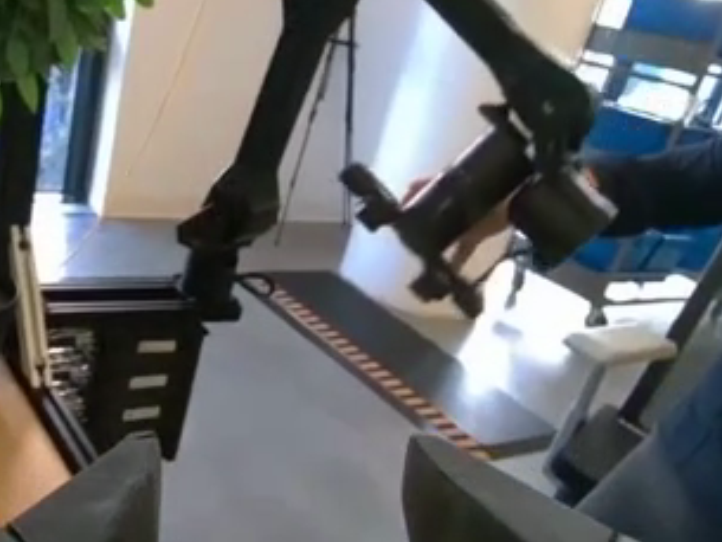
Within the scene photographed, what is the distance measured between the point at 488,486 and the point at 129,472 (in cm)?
4.1

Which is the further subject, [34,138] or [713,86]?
[713,86]

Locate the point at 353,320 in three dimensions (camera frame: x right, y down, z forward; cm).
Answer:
(-4.2, 21.2, 329.0)

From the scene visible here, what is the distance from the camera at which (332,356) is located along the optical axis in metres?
2.886

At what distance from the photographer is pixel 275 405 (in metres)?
2.400

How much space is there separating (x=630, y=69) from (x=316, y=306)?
1.484m

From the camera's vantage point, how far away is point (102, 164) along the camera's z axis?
10.138 feet

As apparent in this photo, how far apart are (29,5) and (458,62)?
300.0cm

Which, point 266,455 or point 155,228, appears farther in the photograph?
point 155,228

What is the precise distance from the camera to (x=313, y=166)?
12.420ft

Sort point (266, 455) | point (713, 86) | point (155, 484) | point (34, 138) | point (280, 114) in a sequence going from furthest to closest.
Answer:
point (713, 86)
point (266, 455)
point (280, 114)
point (34, 138)
point (155, 484)

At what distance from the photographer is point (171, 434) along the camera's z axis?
871 mm

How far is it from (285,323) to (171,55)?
45.73 inches

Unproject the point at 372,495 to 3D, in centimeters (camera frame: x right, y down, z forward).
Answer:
(2.8, 61.5, 209.6)

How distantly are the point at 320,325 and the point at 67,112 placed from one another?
1.383 meters

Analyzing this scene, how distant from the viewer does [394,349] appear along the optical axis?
3.128 meters

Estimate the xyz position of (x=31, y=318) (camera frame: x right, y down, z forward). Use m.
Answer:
(-0.293, 0.041, 0.646)

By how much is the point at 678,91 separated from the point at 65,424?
2895 mm

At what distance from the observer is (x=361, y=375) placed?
279.7 centimetres

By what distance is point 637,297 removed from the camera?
2957 millimetres

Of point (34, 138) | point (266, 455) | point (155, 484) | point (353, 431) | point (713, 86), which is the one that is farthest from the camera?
point (713, 86)

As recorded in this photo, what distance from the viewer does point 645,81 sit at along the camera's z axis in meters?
3.107
